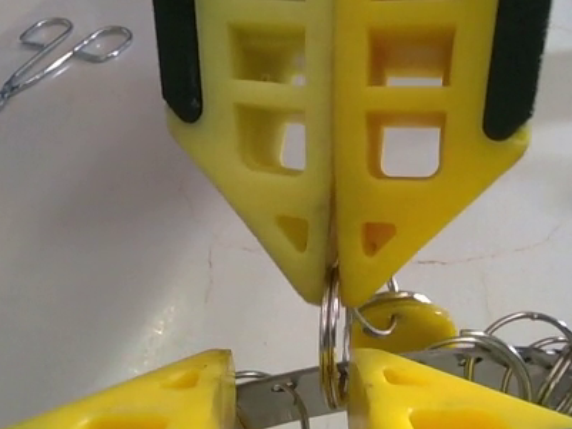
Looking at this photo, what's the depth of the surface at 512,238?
approximately 279 millimetres

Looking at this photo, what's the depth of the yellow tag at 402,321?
approximately 111 millimetres

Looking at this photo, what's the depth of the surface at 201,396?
approximately 77 millimetres

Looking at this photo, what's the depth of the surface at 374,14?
approximately 71 millimetres

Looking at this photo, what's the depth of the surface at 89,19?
approximately 489 millimetres

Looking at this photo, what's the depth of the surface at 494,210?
approximately 291 millimetres

